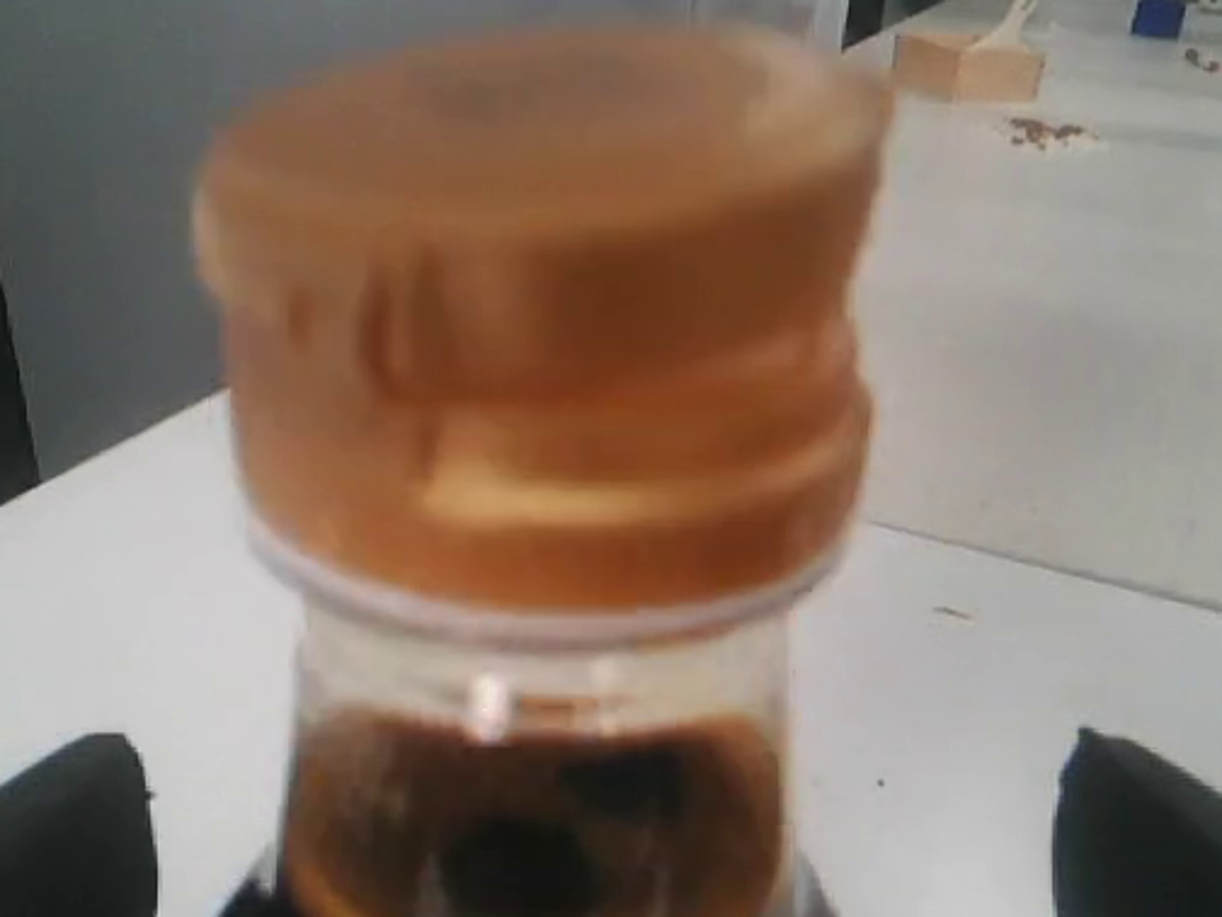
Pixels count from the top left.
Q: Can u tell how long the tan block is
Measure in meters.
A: 0.16
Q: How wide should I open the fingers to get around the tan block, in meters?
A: 0.07
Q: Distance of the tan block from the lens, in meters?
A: 1.32
